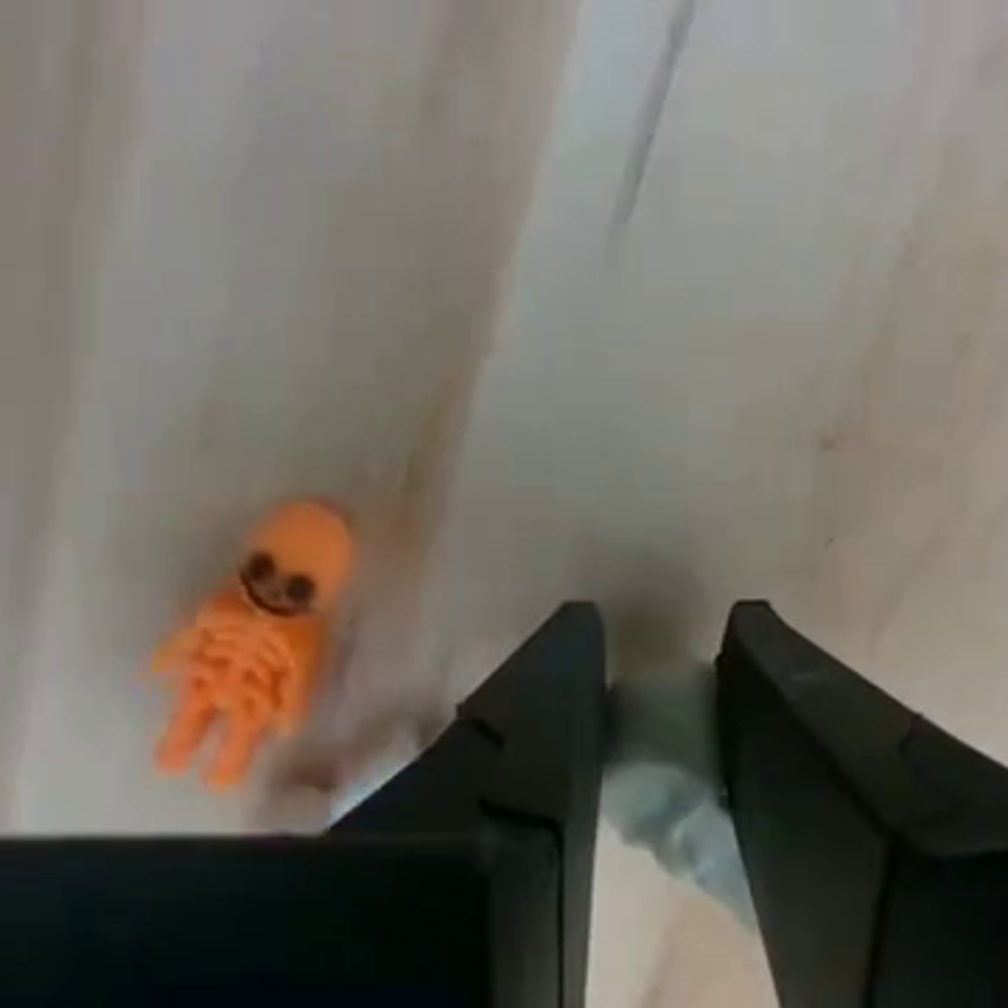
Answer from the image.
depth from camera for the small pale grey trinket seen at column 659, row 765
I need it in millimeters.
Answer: 104
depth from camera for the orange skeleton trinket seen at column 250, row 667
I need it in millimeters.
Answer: 103
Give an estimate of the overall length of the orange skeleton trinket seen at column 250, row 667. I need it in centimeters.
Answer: 3.7
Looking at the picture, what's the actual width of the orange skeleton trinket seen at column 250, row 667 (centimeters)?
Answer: 1.7
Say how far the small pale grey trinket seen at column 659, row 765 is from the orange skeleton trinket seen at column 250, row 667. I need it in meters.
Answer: 0.048
